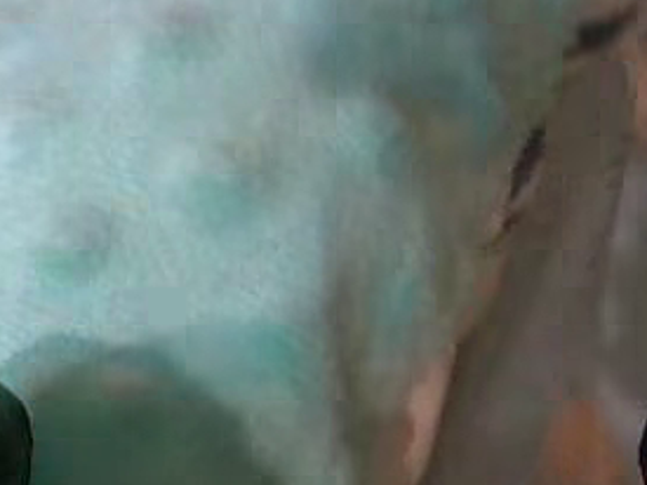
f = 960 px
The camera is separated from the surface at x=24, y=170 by 128 millimeters.
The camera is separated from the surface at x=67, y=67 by 142 millimeters.
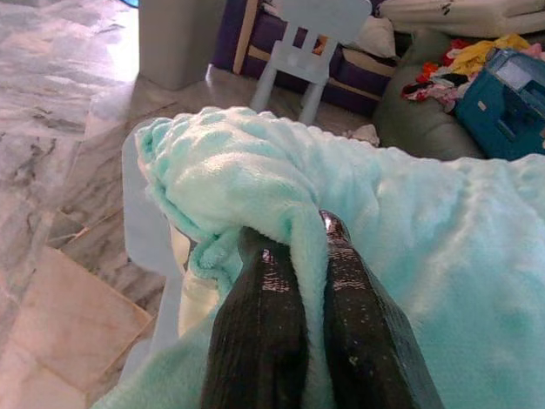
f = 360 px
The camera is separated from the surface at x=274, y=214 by 78 millimeters.
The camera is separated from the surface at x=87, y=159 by 1201 millimeters.
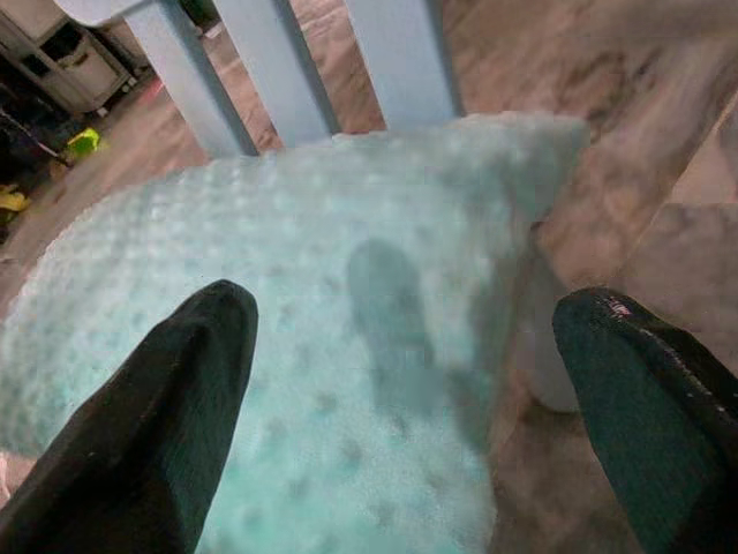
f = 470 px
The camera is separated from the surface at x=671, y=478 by 69 millimeters.
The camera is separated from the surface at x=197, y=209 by 252 millimeters.
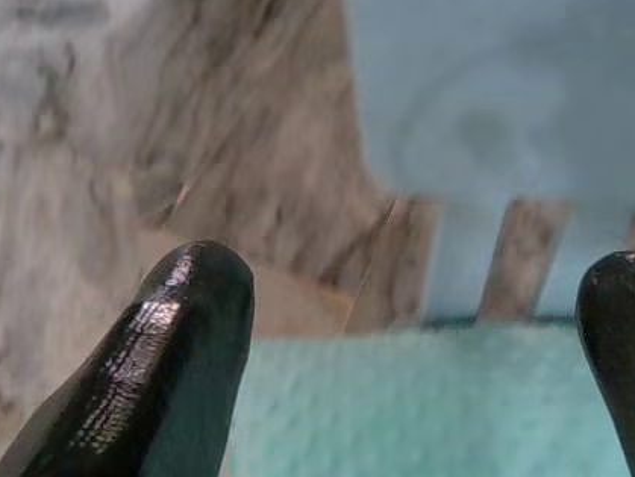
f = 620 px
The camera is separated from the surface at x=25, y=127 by 1078 millimeters.
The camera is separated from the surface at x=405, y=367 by 438 millimeters.
